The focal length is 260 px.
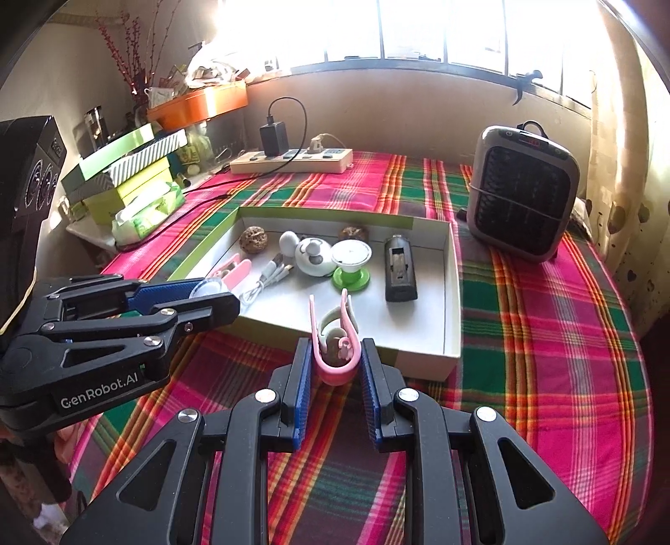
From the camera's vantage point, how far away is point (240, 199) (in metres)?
0.39

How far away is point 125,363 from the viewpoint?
0.202ft

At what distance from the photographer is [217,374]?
175mm

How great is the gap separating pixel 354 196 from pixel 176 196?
314mm

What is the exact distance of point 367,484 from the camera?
0.12 meters

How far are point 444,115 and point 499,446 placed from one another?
0.59 metres

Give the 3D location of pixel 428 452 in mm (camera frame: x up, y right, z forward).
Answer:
(-44, 25, 53)

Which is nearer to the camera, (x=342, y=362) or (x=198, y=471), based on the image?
(x=198, y=471)

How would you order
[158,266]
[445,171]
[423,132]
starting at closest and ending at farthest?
1. [158,266]
2. [445,171]
3. [423,132]

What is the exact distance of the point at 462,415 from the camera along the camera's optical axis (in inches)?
2.70

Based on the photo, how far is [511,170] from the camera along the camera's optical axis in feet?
0.61

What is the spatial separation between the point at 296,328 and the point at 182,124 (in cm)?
60.3

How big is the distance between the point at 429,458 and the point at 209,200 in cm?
45.0

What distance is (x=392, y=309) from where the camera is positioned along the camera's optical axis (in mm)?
204

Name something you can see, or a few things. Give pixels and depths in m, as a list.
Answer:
- pink clip (335,346): 0.117 m

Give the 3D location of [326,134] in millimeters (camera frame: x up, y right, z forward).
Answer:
(298, -13, 464)

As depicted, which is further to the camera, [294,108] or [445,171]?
[294,108]

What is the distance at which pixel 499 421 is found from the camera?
58mm
